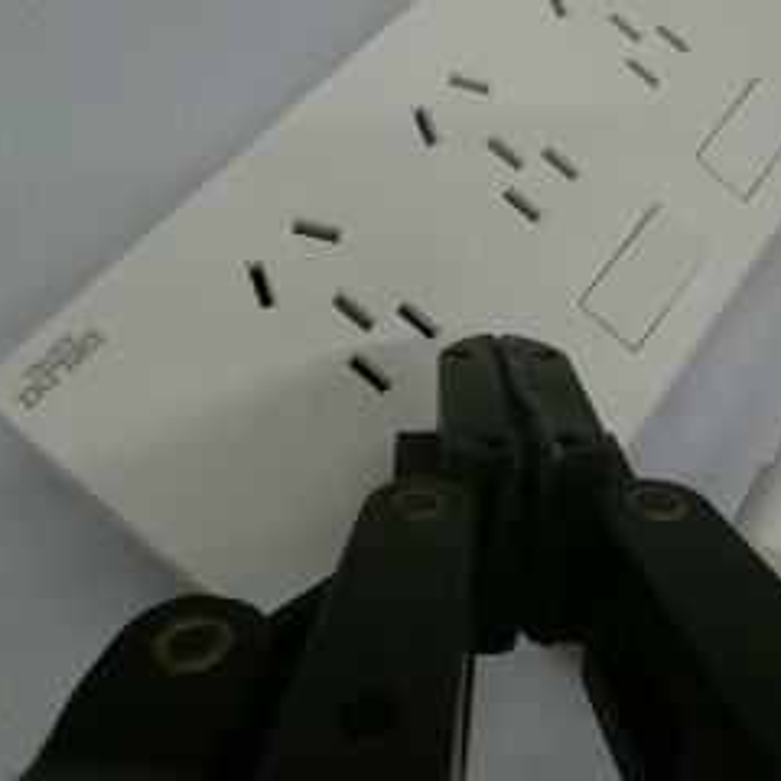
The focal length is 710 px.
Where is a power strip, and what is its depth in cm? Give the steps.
Position in the image: (532, 177)
Edge pixels: (340, 70), (645, 417)
Size in the image = √((645 − 340)² + (417 − 70)²) = 462 px
True size ≈ 8.6 cm
Distance from the camera = focal length × true size / size in the image = 710 × 8.6 / 462 = 13.2 cm
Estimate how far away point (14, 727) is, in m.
0.117
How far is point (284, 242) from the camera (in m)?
0.122
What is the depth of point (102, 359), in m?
0.111
